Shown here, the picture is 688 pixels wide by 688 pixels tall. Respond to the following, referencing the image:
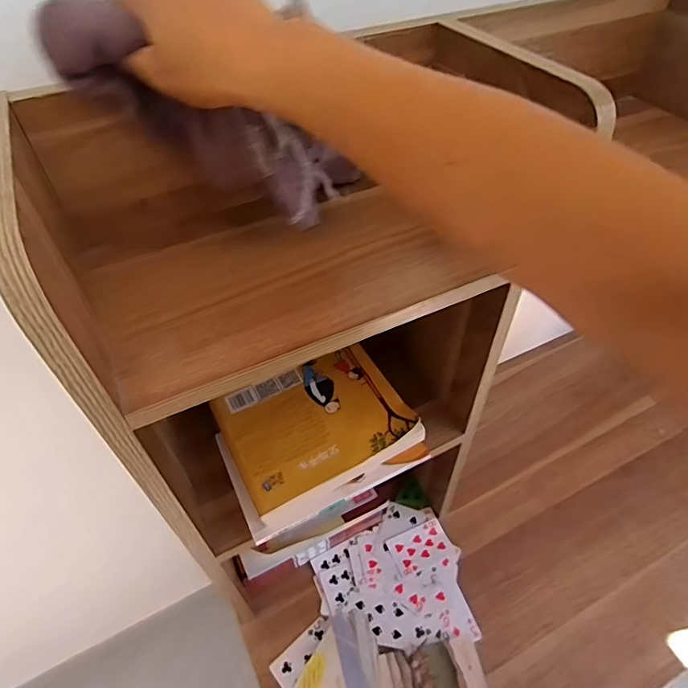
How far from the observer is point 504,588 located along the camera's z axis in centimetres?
65.9

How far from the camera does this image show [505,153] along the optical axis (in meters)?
0.21

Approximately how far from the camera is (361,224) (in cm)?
38.4

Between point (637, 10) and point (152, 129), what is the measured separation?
0.54 m

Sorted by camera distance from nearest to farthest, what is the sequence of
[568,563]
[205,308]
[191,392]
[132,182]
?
[191,392] < [205,308] < [132,182] < [568,563]

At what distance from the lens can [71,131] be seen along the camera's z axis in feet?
1.19

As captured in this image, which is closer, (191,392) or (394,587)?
(191,392)

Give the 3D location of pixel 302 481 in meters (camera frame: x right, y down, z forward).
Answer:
(-0.041, 0.138, 0.482)

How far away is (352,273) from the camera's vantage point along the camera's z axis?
0.36 m

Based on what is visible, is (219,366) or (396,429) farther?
(396,429)

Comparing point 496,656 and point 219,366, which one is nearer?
point 219,366

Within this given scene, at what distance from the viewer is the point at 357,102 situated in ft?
0.74

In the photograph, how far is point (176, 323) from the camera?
0.34 meters

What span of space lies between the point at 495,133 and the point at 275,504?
1.245 ft

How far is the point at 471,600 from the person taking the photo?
0.65 metres

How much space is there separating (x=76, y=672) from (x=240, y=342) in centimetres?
149.9

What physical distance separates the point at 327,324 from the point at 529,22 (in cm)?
56.9

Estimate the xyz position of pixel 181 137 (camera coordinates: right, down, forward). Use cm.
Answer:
(-10.6, -13.4, 31.4)

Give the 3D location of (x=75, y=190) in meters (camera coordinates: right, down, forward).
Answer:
(-0.206, -0.118, 0.370)

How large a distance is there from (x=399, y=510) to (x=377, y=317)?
0.48m

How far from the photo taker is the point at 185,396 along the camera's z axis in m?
0.29

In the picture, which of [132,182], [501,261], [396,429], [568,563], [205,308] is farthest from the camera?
[568,563]

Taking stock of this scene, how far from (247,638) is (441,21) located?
704 mm
